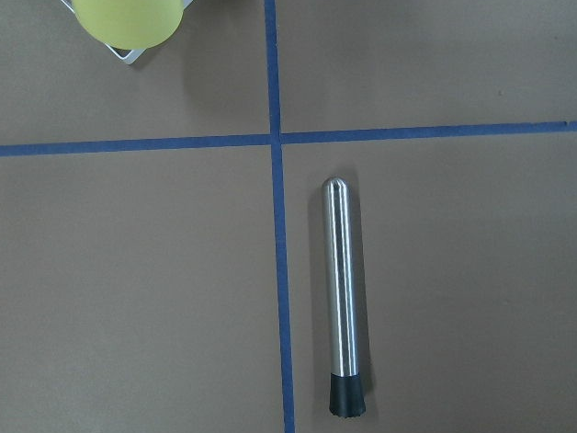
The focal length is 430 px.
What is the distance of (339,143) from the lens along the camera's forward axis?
386 millimetres

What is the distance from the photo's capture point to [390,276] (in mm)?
390

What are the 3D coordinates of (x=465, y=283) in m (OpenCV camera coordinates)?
(0.162, 0.061, 0.391)

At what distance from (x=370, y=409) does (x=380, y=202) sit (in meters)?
0.190

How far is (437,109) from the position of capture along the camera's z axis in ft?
1.268

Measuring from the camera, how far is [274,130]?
0.385 m

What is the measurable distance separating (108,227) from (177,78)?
5.79 inches

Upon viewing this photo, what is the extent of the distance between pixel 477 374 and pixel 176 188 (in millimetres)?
324

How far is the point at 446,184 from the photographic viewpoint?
0.388 meters

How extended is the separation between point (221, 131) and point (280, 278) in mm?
143

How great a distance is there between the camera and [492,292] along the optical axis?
39.1 cm

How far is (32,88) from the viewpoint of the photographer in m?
0.380

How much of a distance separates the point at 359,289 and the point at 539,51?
0.883ft

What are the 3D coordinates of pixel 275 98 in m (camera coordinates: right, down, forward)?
(-0.012, -0.105, 0.384)

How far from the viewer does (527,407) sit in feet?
1.293

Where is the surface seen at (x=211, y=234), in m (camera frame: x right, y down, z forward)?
(-0.069, 0.017, 0.386)

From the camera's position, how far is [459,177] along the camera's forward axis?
38.8cm

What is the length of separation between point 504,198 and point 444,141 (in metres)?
0.076
